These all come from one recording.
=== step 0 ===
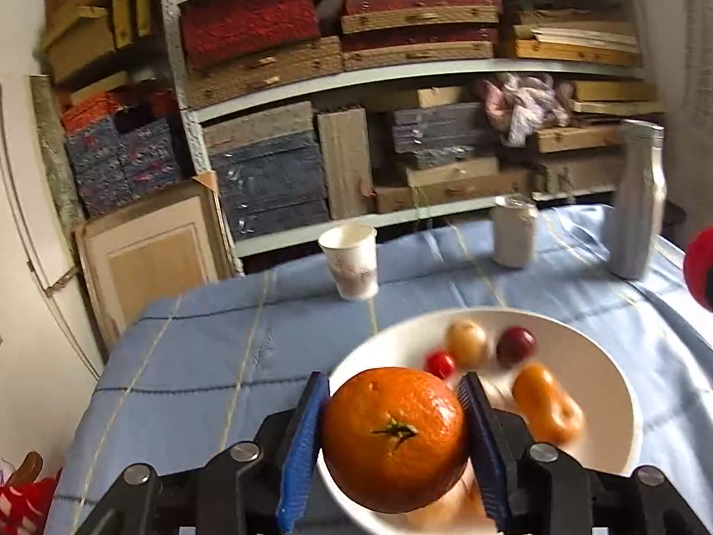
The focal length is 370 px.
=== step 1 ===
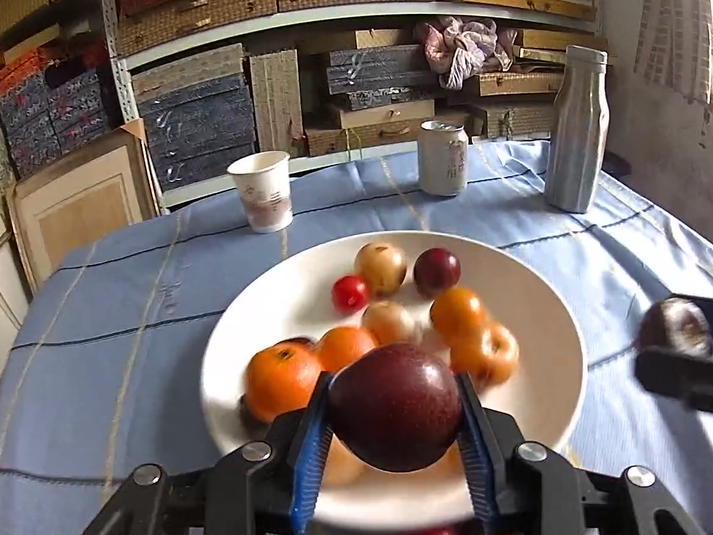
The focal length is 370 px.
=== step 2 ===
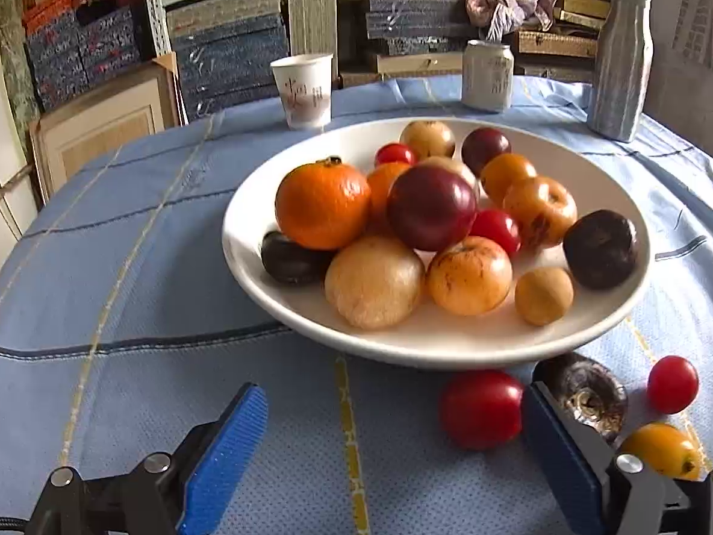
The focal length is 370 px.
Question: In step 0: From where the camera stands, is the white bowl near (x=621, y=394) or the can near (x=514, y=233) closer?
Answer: white bowl

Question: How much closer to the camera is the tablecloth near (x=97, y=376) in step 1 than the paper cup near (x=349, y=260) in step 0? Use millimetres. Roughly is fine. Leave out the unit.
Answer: 200

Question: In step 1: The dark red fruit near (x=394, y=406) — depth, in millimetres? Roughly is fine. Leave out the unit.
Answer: 94

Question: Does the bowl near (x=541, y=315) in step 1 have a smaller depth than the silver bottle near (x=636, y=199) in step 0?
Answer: Yes

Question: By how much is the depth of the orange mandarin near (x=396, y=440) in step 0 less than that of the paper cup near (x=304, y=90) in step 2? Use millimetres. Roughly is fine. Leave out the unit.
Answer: 270

